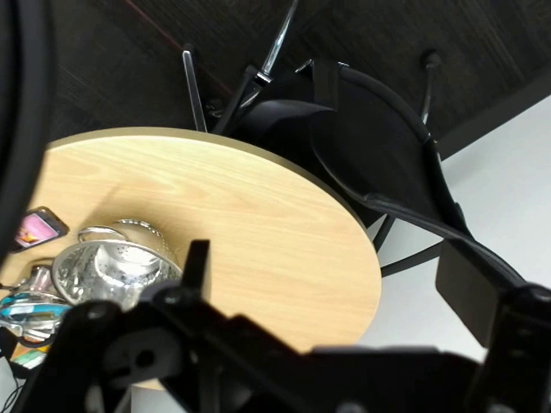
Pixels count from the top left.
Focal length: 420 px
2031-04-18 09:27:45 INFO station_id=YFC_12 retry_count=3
1. Depth estimate for the phone @ (37, 229), please. Round it.
0.76 m.
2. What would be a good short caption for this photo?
Metal colander on a light wooden table
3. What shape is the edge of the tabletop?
Rounded and curved
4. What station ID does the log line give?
The station ID in the log line is YFC_12.
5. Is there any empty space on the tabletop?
Yes, much of the tabletop is clear.
